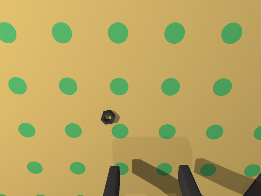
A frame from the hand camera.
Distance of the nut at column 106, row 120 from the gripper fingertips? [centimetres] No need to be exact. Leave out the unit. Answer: 5
